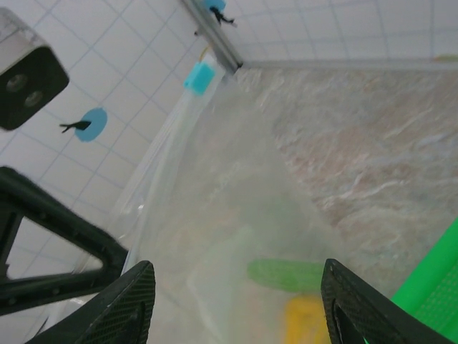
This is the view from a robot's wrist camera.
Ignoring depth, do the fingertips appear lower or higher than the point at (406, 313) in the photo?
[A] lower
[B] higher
[B] higher
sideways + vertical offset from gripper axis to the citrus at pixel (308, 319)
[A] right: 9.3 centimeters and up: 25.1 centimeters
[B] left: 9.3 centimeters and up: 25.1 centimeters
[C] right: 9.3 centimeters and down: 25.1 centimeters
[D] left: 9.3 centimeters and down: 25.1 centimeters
[C] right: 9.3 centimeters and down: 25.1 centimeters
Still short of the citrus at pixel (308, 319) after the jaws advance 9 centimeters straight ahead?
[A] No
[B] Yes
[B] Yes
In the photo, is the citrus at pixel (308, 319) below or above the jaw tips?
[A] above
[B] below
[B] below
